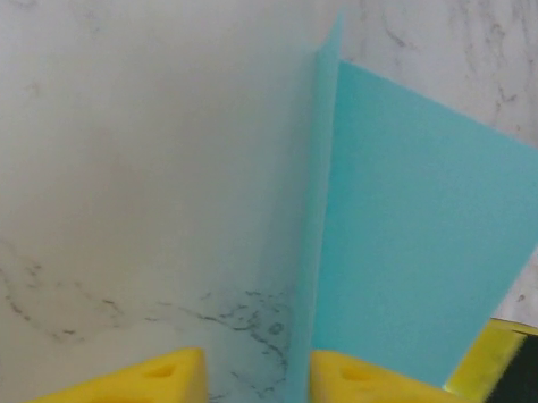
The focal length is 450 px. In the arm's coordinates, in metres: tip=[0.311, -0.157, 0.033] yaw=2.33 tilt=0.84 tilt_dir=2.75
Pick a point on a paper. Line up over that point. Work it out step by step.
Paper: pixel (443, 204)
Where the gripper would land: (189, 337)
Error right in the picture ≈ 0.067 m
Error up in the picture ≈ 0.031 m
Picture right, in the arm's axes = (cos(yaw), sin(yaw)) = (cos(2.33), sin(2.33)) = (-0.688, 0.725)
Picture up, in the arm's axes = (-sin(yaw), cos(yaw)) = (-0.725, -0.688)
Move = error right × picture right + error up × picture up = 0.067 × (-0.688, 0.725) + 0.031 × (-0.725, -0.688) = (-0.069, 0.027) m
Target = tip + move = (0.311, -0.157) + (-0.069, 0.027) = (0.242, -0.130) m
Distance to move = √((-0.069)² + 0.027²) = 0.074 m
Lined up already (within 0.02 m)? 0.074 ≥ 0.02, so no
